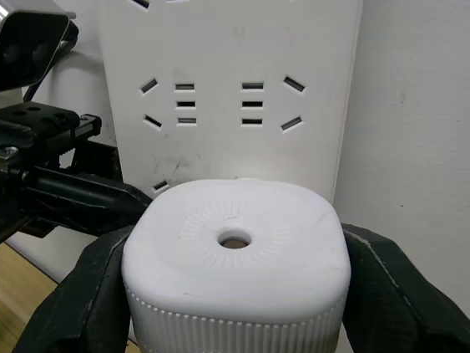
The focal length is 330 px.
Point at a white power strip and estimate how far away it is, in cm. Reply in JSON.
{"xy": [231, 88], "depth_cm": 10.7}
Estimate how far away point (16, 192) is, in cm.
14.1
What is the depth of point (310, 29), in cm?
9.3
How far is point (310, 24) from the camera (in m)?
0.093
